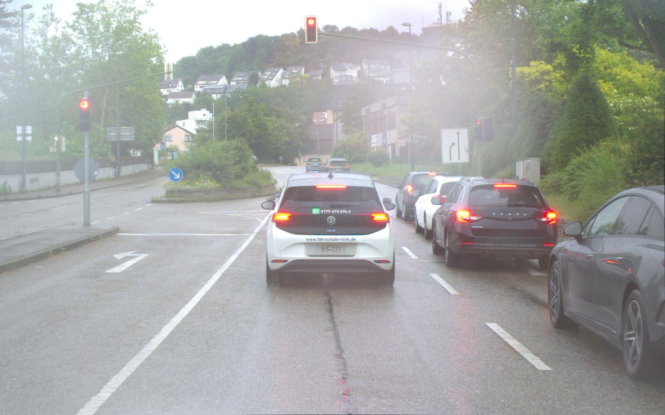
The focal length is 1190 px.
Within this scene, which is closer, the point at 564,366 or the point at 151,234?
the point at 564,366

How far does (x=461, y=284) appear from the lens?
16785mm

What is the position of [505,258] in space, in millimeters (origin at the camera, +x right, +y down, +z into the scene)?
(2805, 872, 19001)

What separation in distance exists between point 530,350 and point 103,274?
8.79 meters

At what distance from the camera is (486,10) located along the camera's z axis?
70.2m

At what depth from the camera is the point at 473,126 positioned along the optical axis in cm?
5408

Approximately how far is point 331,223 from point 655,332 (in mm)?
7603

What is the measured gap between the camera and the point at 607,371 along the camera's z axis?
9.61 metres

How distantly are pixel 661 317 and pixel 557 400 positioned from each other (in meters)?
0.97

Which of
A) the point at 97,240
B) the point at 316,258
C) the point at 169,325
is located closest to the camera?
the point at 169,325

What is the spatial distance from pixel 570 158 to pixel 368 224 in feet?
81.5

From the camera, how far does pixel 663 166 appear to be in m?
23.7

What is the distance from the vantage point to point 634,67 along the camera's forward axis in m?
62.2

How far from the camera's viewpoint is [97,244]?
24.4m

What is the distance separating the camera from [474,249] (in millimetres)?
18750

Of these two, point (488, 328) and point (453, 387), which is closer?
point (453, 387)

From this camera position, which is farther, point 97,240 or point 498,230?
point 97,240

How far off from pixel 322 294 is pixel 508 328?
397cm

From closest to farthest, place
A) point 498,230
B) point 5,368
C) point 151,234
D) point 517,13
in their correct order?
1. point 5,368
2. point 498,230
3. point 151,234
4. point 517,13

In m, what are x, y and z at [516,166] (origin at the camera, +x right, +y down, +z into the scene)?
(7.10, -1.41, 45.20)

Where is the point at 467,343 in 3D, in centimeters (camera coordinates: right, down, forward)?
(127, 130, 1103)

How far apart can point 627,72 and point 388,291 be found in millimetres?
48022

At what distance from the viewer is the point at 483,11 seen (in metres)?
70.0
